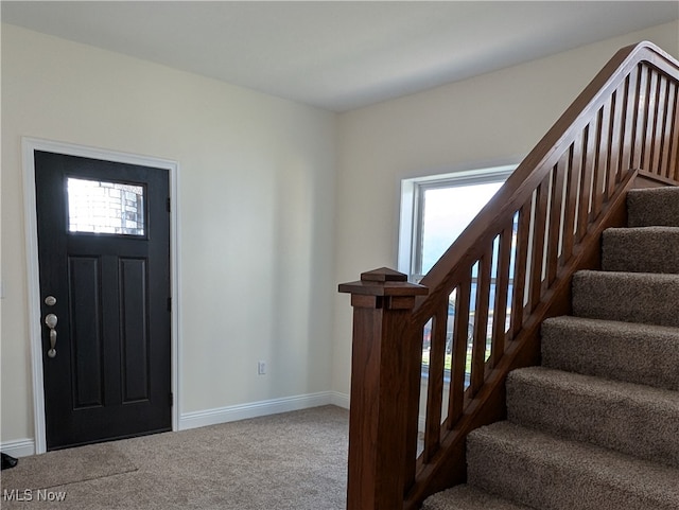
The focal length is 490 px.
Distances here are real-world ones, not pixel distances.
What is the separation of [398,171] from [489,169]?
82 centimetres

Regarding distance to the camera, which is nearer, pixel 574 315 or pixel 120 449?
pixel 574 315

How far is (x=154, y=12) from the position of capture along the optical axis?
2656 mm

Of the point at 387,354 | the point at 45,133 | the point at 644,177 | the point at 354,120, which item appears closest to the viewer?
the point at 387,354

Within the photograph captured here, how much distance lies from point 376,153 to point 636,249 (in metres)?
2.44

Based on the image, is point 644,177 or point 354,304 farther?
point 644,177

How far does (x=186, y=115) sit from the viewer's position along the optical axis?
3.61 meters

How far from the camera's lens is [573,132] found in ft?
6.39

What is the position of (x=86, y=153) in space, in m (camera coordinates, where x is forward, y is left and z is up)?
(3.19, 1.66, 0.67)

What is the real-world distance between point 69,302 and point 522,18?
322cm

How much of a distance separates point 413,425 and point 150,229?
2.60 metres

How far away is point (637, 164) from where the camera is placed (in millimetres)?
2477

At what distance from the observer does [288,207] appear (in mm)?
4199

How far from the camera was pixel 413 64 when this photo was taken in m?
3.28

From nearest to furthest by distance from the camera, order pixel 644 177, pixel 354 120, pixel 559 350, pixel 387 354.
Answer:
1. pixel 387 354
2. pixel 559 350
3. pixel 644 177
4. pixel 354 120

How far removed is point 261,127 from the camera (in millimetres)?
4008

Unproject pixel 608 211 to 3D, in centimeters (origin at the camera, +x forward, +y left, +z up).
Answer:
(225, -125, 20)

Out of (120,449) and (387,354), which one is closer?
(387,354)

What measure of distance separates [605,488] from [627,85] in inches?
71.4

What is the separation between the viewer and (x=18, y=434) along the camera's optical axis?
2.98 meters

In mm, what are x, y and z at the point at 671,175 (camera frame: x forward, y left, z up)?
(2727, -1860, 447)

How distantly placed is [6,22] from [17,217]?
3.74 feet

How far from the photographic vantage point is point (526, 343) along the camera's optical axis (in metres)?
1.90
